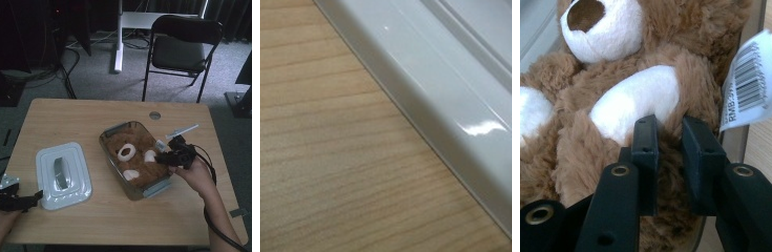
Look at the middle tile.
Q: What depth does the camera see the white lid seen at column 476, row 102 at? Answer in inches. Leave out the unit.
A: 4.9
Q: How far back from the lens is the surface at column 347, row 176? Answer in inches. Leave out the unit.
A: 4.3
Q: Depth estimate for the surface at column 444, row 154, please. Answer in inches. Leave out the unit.
A: 4.7
Q: I need the actual distance from the surface at column 347, row 176 to the white lid seen at column 476, row 102, not the on-screen one. Answer in inches. Leave out the unit.
A: 2.1
Q: What is the depth value of the surface at column 405, row 236? Answer in inches. Leave out the unit.
A: 4.1
Q: Range to the surface at column 283, row 16? Answer in inches. Leave out the unit.
A: 5.5
